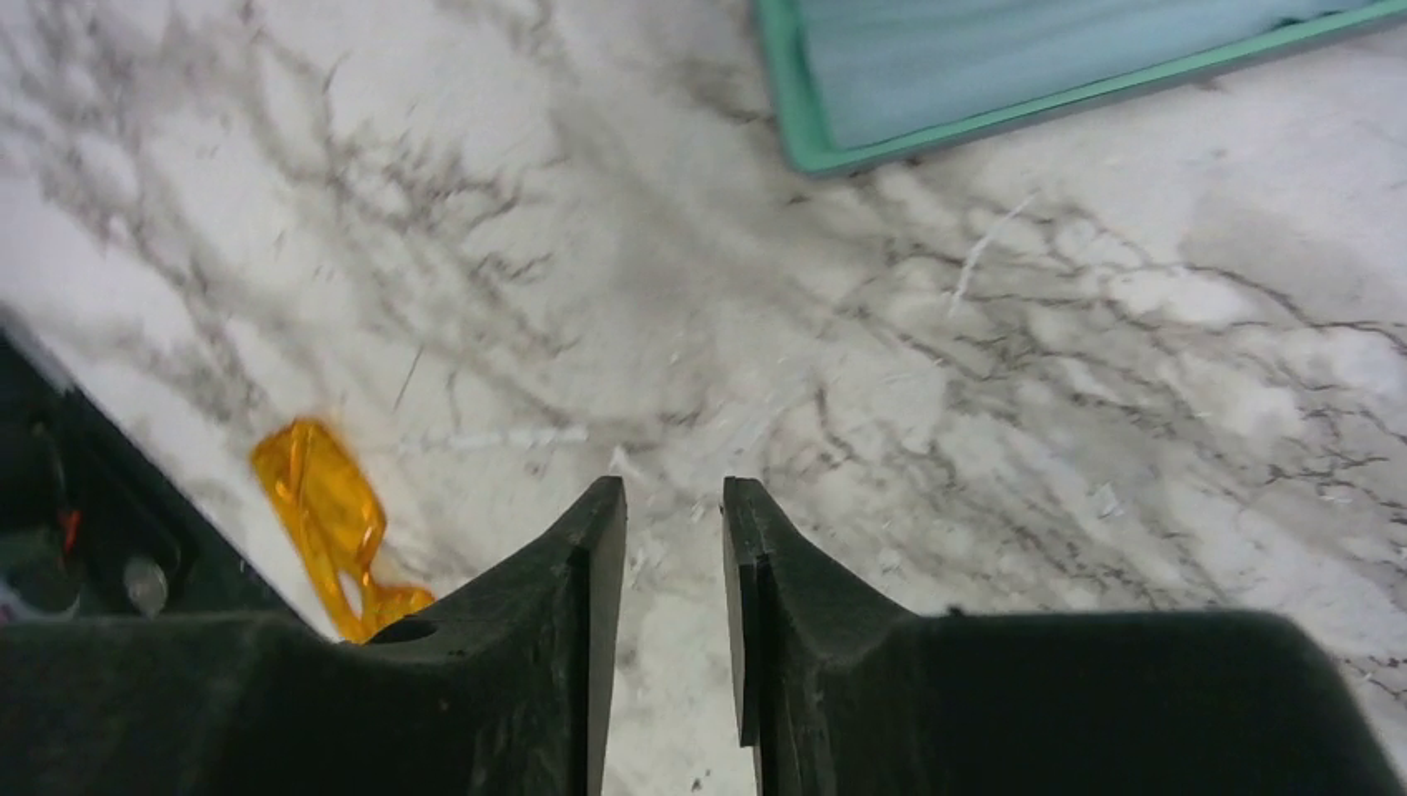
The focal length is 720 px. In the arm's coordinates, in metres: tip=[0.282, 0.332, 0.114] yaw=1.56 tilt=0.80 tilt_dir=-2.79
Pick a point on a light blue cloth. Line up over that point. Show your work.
Light blue cloth: pixel (921, 62)
Spot straight below the gripper: (785, 417)
Gap right in the image ≈ 0.041 m
Gap up in the image ≈ 0.108 m
Image right, in the arm's axes = (cos(yaw), sin(yaw)) = (cos(1.56), sin(1.56)) = (0.011, 1.000)
Image up, in the arm's axes = (-sin(yaw), cos(yaw)) = (-1.000, 0.011)
Move = gap right · image right + gap up · image up = 0.041 · (0.011, 1.000) + 0.108 · (-1.000, 0.011) = (-0.108, 0.042) m
Goal = tip + move = (0.282, 0.332) + (-0.108, 0.042) = (0.174, 0.374) m
Length of the move = √((-0.108)² + 0.042²) = 0.116 m
Lined up already (within 0.02 m)? 0.116 ≥ 0.02, so no
